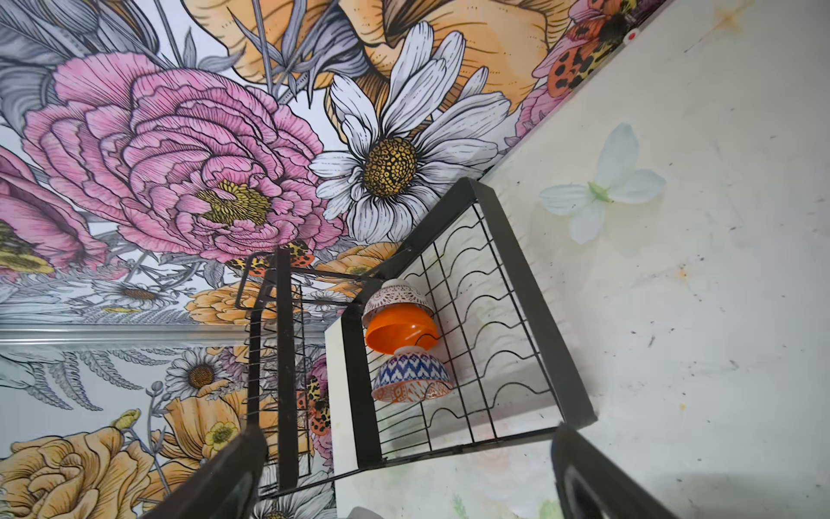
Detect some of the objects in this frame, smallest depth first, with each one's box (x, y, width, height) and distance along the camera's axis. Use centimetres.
- blue white patterned bowl: [372, 346, 81, 57], 37.3 cm
- white patterned bowl: [362, 279, 72, 48], 43.1 cm
- orange bowl: [366, 304, 74, 51], 46.5 cm
- black metal dish rack: [236, 178, 361, 321], 55.8 cm

